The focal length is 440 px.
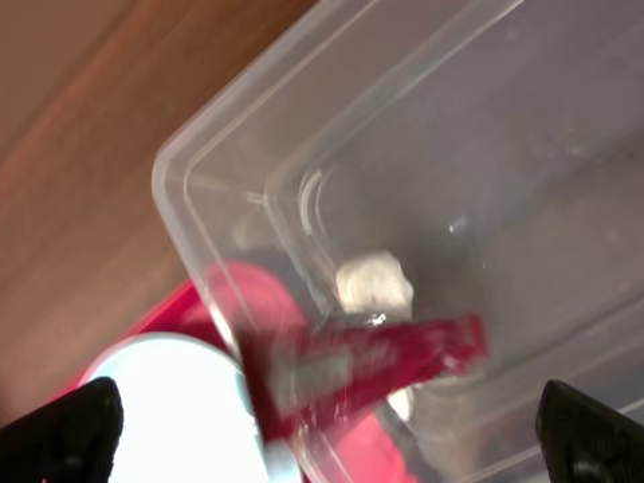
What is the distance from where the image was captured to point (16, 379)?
1.203 feet

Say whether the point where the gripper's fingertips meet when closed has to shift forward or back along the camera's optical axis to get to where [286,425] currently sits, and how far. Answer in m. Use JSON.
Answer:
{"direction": "forward", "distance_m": 0.078}

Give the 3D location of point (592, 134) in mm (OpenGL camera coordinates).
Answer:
(140, 55, -221)

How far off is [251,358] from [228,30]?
0.223 metres

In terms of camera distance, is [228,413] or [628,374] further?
[228,413]

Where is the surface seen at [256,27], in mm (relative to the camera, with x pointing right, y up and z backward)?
(-43, 140, -285)

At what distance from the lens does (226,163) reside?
20.3 centimetres

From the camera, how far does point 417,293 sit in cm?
25.1

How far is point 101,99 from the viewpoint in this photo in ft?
1.083

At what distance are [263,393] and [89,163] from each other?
0.831ft

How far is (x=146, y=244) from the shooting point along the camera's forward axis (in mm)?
317

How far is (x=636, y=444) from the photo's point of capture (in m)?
0.065

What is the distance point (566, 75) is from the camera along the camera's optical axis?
0.224m

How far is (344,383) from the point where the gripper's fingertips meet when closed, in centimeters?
9.6

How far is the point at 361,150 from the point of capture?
0.851ft

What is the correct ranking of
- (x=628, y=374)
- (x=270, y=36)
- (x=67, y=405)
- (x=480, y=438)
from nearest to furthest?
(x=67, y=405) → (x=628, y=374) → (x=480, y=438) → (x=270, y=36)

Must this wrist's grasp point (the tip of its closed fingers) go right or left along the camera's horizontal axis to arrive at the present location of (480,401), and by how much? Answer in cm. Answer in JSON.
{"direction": "right", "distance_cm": 8.7}

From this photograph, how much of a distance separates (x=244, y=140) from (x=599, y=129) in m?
0.179

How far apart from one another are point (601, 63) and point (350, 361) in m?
0.196

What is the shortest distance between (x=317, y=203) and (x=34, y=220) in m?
0.249

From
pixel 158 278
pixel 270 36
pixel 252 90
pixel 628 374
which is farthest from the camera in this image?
pixel 158 278

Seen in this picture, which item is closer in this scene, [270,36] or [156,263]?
[270,36]

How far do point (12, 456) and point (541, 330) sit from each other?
23.2 cm

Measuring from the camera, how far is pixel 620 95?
216 mm

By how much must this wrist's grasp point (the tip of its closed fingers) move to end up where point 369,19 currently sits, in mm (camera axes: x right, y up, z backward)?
(17, 119, -70)

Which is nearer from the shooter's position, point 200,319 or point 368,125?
point 368,125

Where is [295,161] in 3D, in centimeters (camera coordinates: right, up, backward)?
(-1.6, 4.8, -26.3)
